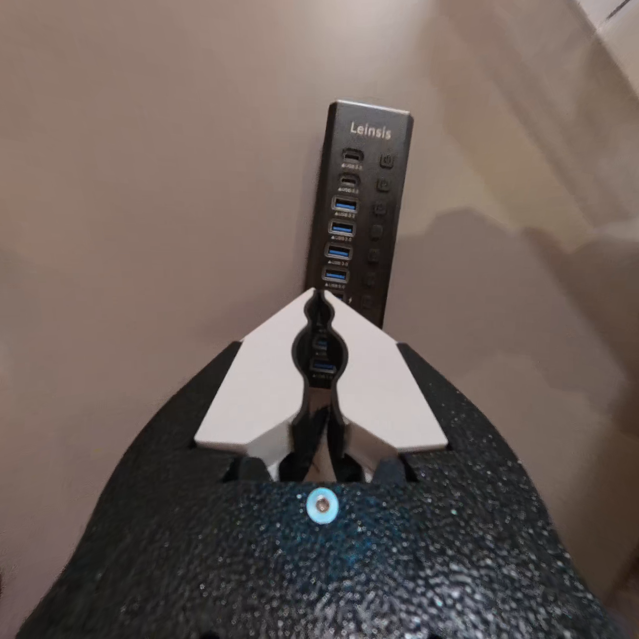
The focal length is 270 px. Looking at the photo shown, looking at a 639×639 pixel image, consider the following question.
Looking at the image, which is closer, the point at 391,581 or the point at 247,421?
the point at 391,581

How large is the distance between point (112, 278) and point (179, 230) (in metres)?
0.05

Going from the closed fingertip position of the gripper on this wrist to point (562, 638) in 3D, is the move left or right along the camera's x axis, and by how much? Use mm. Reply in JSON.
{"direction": "right", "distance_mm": 33}

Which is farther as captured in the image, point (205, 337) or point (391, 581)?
point (205, 337)

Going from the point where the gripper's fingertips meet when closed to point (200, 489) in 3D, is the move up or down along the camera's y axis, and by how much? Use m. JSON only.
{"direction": "down", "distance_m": 0.052}

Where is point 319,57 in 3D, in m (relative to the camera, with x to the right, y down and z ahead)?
(0.000, -0.168, 0.172)

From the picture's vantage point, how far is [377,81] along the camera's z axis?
0.576 ft

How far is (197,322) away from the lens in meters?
0.17

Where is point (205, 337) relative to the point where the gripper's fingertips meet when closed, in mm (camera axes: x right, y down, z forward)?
(-75, 27, 24)

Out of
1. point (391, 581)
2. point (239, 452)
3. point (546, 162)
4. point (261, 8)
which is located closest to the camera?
point (391, 581)

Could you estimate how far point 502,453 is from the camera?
0.06m

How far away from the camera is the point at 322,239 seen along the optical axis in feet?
0.51

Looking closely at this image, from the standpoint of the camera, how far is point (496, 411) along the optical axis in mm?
196

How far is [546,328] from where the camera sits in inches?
7.70

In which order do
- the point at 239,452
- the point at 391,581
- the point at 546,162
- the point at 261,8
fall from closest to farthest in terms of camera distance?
the point at 391,581
the point at 239,452
the point at 261,8
the point at 546,162

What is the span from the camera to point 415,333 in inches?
7.41

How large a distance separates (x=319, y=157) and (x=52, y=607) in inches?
8.13

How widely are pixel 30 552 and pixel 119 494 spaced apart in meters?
0.22

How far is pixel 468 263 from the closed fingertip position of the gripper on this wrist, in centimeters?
11.3

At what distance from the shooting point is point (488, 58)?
18.0cm

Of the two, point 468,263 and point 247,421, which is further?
point 468,263

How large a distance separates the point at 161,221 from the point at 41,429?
15.2 centimetres

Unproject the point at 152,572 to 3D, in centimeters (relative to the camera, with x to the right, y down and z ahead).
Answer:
(-2.6, 3.9, 4.2)

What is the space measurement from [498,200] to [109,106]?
0.847ft

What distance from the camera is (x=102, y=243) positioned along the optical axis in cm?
16.8

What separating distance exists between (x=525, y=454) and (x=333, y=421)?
1.85 inches

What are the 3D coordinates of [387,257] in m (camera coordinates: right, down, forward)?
(0.040, -0.037, 0.160)
